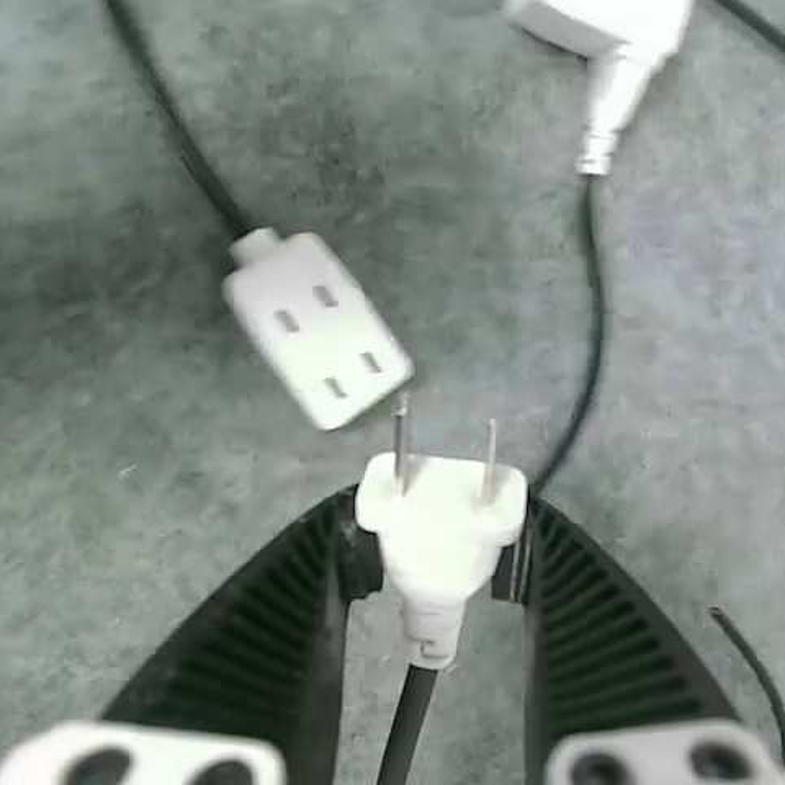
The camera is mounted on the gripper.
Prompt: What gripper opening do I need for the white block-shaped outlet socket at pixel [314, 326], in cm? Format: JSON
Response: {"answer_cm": 3.2}

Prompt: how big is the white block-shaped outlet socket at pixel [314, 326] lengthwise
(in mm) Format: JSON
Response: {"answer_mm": 58}

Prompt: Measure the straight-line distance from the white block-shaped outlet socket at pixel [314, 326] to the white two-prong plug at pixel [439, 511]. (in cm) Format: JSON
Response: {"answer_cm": 9.4}

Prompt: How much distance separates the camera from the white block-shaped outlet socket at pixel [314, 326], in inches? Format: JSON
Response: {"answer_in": 7.8}

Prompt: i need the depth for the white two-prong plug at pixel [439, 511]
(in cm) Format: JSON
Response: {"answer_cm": 12.3}

